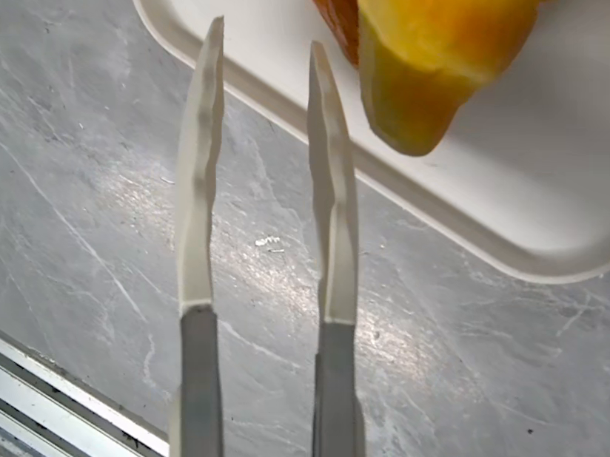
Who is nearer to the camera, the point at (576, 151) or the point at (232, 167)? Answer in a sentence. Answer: Comparing how far the point at (576, 151) and the point at (232, 167) are from the camera, the nearer is the point at (576, 151).
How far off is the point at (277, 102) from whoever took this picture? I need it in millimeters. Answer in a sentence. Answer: From where the picture was taken, the point at (277, 102) is about 212 millimetres away.
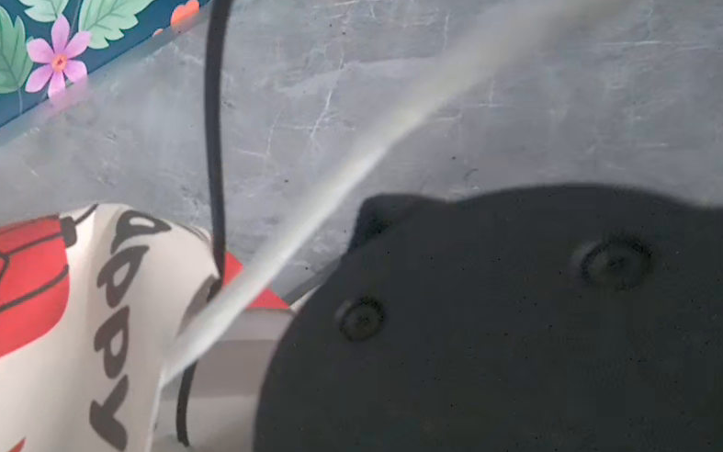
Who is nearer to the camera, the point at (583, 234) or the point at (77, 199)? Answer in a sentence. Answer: Comparing how far the point at (583, 234) and the point at (77, 199) are from the camera, the nearer is the point at (583, 234).
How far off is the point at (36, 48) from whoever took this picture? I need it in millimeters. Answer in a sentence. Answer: From where the picture was taken, the point at (36, 48) is about 406 millimetres away.
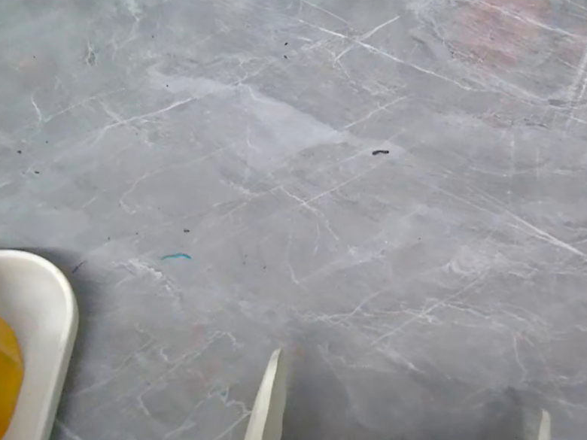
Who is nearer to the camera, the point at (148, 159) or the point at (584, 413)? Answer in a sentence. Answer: Comparing how far the point at (148, 159) and the point at (584, 413) are from the camera, the nearer is the point at (584, 413).
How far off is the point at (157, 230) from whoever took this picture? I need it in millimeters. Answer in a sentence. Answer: From where the picture was taken, the point at (157, 230) is about 259 millimetres away.
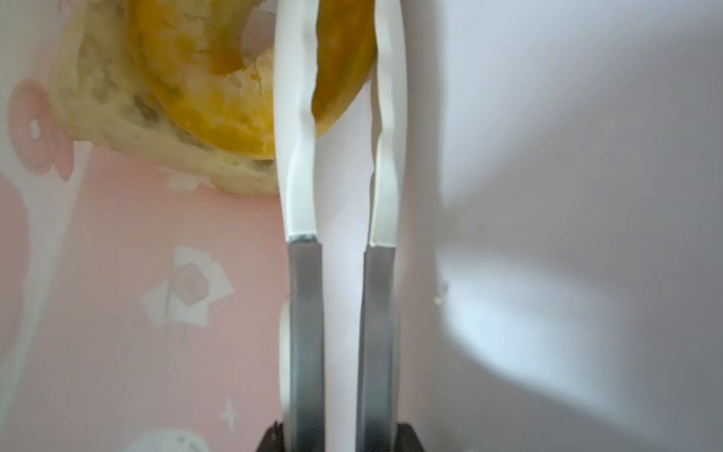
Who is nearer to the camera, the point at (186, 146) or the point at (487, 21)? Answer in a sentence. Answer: Comparing how far the point at (186, 146) and the point at (487, 21) are from the camera, the nearer is the point at (487, 21).
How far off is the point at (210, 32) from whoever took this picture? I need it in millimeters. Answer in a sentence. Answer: From where the picture was taken, the point at (210, 32) is about 122 millimetres away.
